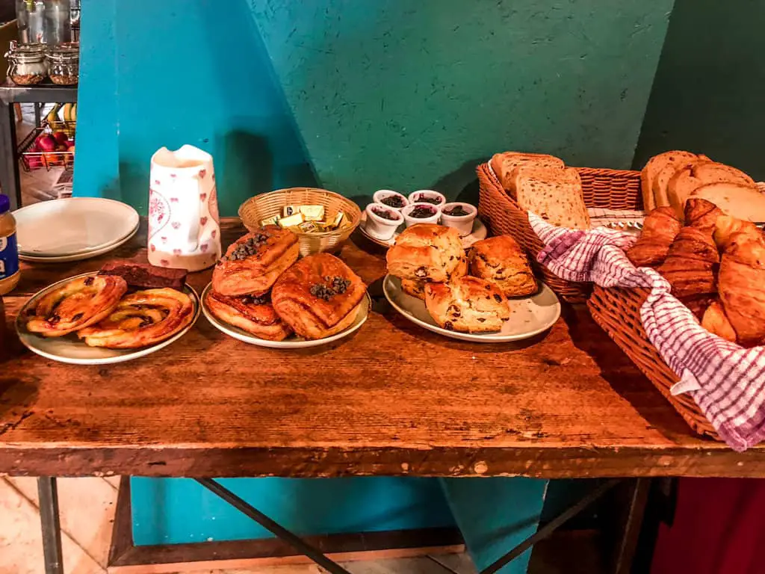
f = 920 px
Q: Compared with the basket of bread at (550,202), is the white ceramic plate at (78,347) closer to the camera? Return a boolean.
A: True
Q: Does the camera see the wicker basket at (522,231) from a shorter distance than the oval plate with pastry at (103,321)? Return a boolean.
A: False
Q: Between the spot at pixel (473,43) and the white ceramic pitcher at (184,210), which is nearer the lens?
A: The white ceramic pitcher at (184,210).
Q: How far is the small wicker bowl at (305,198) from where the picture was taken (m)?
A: About 1.399 metres.
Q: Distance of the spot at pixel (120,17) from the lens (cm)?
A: About 139.3 centimetres.
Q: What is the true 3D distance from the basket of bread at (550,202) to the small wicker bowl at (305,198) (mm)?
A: About 366 millimetres.
